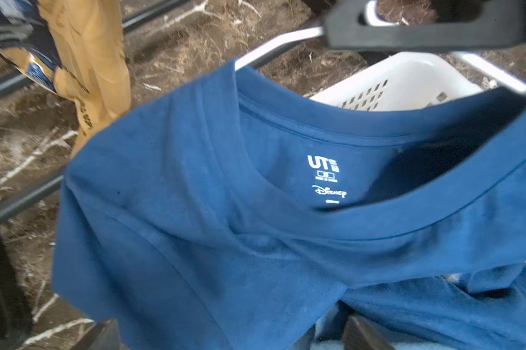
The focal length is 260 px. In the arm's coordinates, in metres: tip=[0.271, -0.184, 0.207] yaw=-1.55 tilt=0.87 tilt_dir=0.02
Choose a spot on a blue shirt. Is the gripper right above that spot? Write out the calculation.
Blue shirt: at (248, 202)
Going straight down, the gripper lands at: (232, 320)
Gap right in the picture ≈ 0.011 m
Gap up in the picture ≈ 0.066 m
Picture right, in the arm's axes = (cos(yaw), sin(yaw)) = (cos(-1.55), sin(-1.55)) = (0.021, -1.000)
Picture up, in the arm's axes = (-sin(yaw), cos(yaw)) = (1.000, 0.021)
Move = gap right * picture right + gap up * picture up = 0.011 * (0.021, -1.000) + 0.066 * (1.000, 0.021) = (0.066, -0.010) m
Goal = tip + move = (0.271, -0.184) + (0.066, -0.010) = (0.337, -0.194) m
Distance to move = sqrt(0.066^2 + (-0.010)^2) = 0.067 m
Lined up (within 0.02 m)? 0.067 >= 0.02, so no
